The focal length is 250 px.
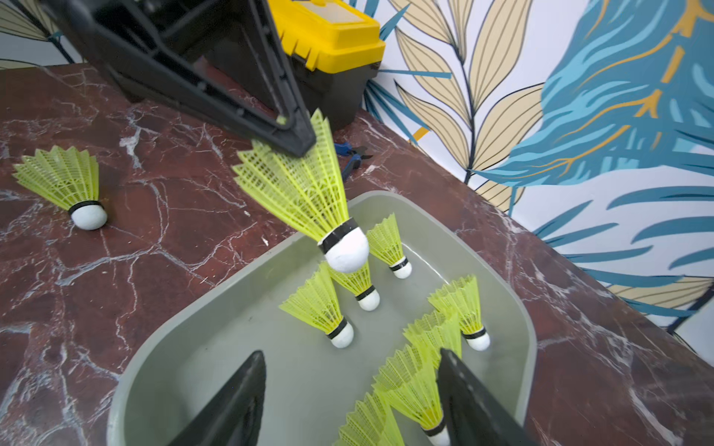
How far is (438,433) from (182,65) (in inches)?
12.00

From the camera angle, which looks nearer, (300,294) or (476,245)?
(300,294)

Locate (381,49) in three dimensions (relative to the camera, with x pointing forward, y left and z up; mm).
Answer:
(446, -55, 284)

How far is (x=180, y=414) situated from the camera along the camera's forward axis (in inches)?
8.02

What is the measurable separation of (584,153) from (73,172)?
722 mm

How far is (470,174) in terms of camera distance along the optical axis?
22.24 inches

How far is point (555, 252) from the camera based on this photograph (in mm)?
485

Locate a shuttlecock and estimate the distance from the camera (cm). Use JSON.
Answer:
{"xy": [413, 390], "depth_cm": 22.1}

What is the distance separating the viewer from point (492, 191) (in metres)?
0.551

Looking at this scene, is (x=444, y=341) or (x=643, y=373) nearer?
(x=444, y=341)

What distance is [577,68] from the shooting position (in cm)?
39.6

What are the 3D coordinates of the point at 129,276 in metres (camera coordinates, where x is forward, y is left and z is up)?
(0.259, 0.229, -0.055)

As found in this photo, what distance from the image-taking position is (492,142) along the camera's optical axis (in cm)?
51.2

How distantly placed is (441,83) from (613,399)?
544 millimetres

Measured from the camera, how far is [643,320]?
1.440 ft

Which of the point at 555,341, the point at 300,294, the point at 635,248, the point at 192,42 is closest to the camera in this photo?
the point at 192,42

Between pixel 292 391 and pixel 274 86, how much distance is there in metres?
0.242

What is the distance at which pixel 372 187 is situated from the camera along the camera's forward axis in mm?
452
